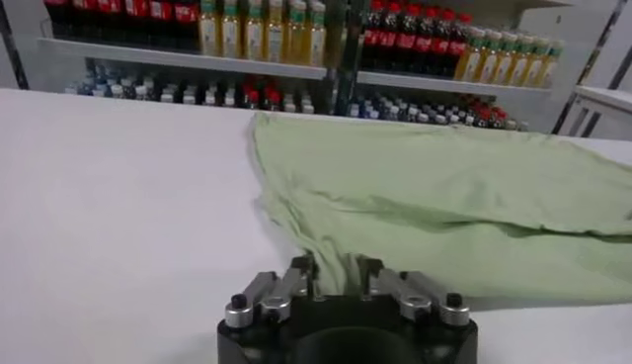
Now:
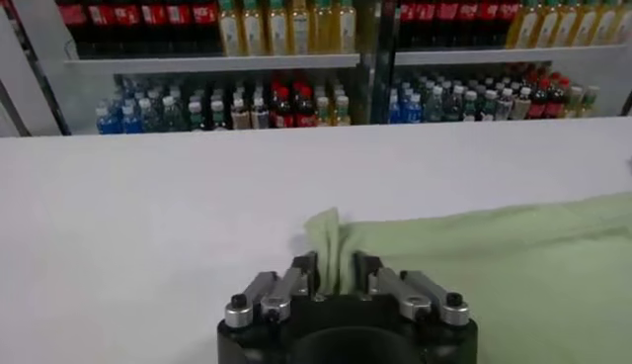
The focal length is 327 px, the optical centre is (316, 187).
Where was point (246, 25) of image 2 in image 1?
[224, 28]
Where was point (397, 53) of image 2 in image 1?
[359, 72]
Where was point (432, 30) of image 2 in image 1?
[391, 56]
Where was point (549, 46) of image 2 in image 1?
[489, 83]
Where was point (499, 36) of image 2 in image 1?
[448, 68]
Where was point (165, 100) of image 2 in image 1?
[138, 89]
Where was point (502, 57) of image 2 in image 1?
[450, 87]
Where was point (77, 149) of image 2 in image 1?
[60, 101]
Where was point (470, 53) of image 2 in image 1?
[423, 80]
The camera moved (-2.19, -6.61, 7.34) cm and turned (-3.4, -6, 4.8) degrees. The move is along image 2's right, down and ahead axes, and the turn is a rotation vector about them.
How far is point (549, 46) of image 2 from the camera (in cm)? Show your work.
Match in image 1: (489, 83)
Lens distortion: small
Without the rotation = (489, 83) rotated by (3.4, 6, -4.8) degrees = (529, 37)
Parallax in x = 529 - 549 = -20 px
Pixels from centre = 529 - 316 = 213 px
Depth = (focal length * move right - pixels from centre * move ahead) / parallax = (327 * (-2.19) - 213 * 7.34) / (-20) = (-716.13 - 1563.42) / (-20) = -2279.55 / (-20) = 114.0 cm
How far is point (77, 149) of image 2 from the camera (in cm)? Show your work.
Match in image 1: (60, 101)
Lens distortion: small
Without the rotation = (60, 101) rotated by (3.4, 6, -4.8) degrees = (101, 106)
Parallax in y = 106 - 149 = -43 px
Pixels from centre = 106 - 187 = -81 px
Depth = (focal length * move down - pixels from centre * move ahead) / parallax = (327 * (-6.61) - (-81) * 7.34) / (-43) = (-2161.47 - (-594.54)) / (-43) = -1566.93 / (-43) = 36.4 cm
